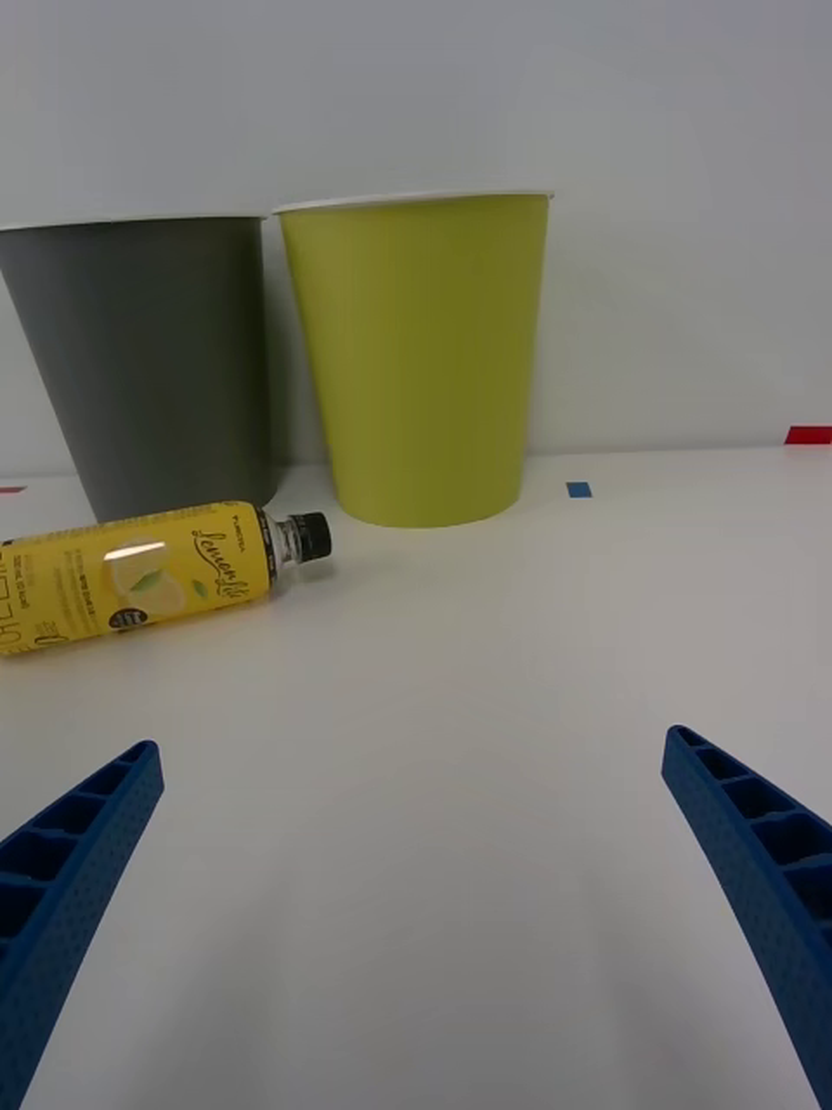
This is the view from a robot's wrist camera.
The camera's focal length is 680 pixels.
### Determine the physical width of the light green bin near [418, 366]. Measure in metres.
About 0.169 metres

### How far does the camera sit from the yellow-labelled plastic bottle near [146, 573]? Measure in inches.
About 15.2 inches

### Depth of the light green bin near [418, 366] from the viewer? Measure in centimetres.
About 47.2 centimetres

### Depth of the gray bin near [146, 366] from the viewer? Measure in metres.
About 0.483 metres

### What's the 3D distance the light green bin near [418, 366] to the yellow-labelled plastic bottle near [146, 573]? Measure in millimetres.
About 227 millimetres

